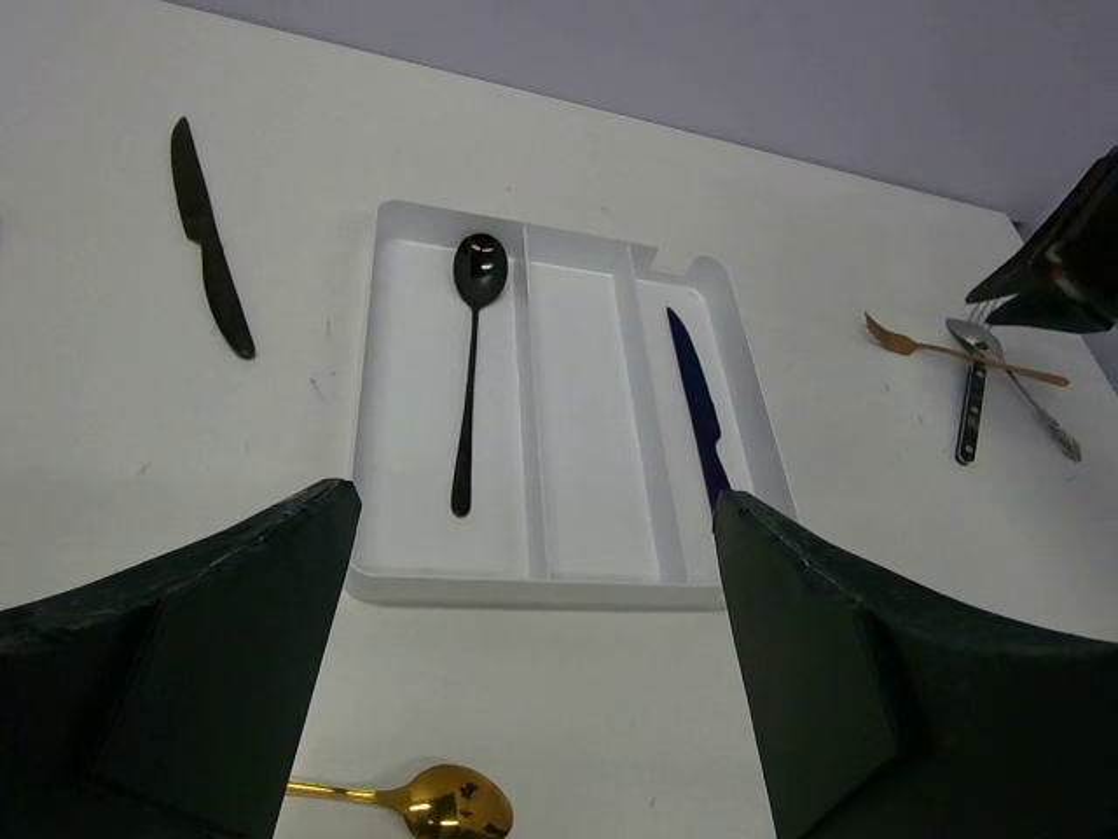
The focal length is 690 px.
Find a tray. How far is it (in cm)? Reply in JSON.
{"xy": [587, 516], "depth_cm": 41.1}
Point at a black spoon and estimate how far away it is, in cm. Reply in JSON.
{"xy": [479, 261], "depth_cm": 45.9}
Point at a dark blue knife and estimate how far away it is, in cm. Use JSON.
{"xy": [704, 418], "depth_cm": 47.7}
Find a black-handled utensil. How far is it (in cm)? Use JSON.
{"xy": [193, 193], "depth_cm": 44.6}
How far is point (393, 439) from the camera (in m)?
0.40
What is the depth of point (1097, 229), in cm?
42.3
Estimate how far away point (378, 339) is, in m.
0.43
